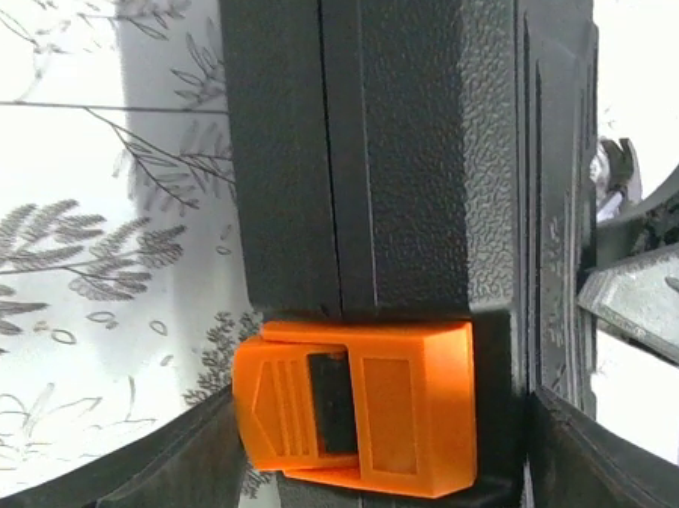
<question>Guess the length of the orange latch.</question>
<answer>Around 5.4 cm, longest side.</answer>
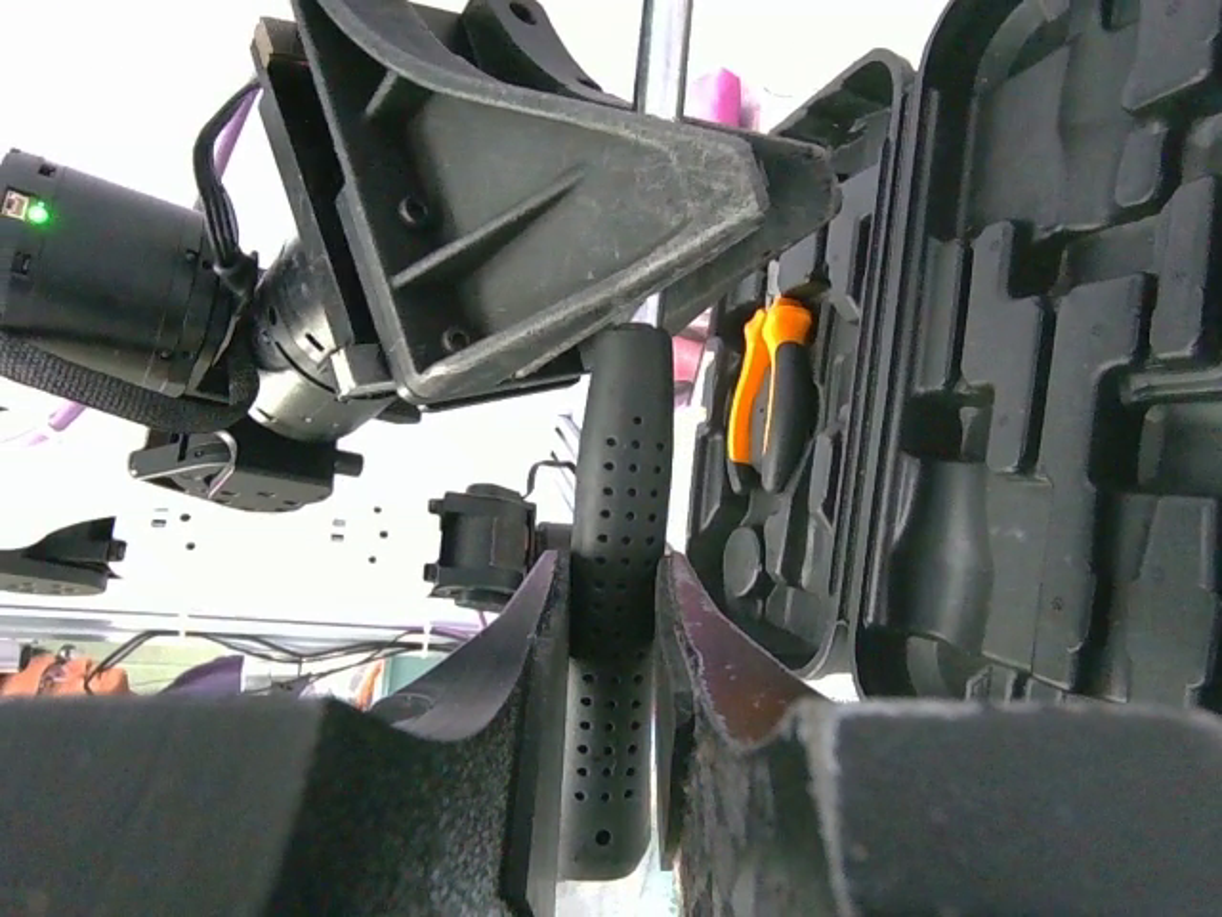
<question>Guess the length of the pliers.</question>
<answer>Around 8.8 cm, longest side.</answer>
